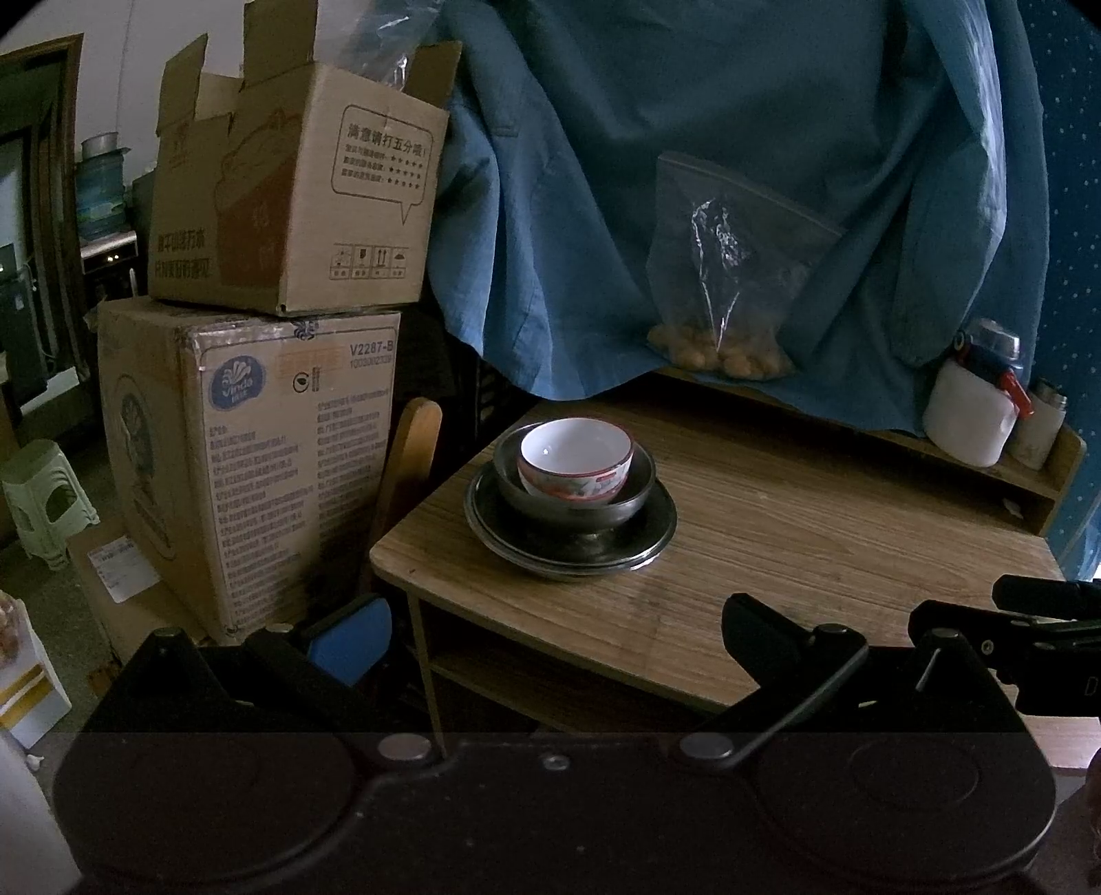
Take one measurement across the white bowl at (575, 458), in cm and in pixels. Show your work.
Physical size ≈ 8.1 cm
Opposite edges: (520, 445), (628, 471)
Size in the image = sqrt((628 - 520)^2 + (471 - 445)^2) = 111 px
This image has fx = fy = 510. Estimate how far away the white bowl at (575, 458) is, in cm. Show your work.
Depth = focal length * physical size / size in the image = 510 * 8.1 / 111 = 37.2 cm
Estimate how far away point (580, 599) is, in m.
0.334
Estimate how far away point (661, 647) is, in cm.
30.2
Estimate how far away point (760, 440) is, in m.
0.566
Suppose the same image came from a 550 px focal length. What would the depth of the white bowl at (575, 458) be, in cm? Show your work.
Depth = focal length * physical size / size in the image = 550 * 8.1 / 111 = 40.1 cm
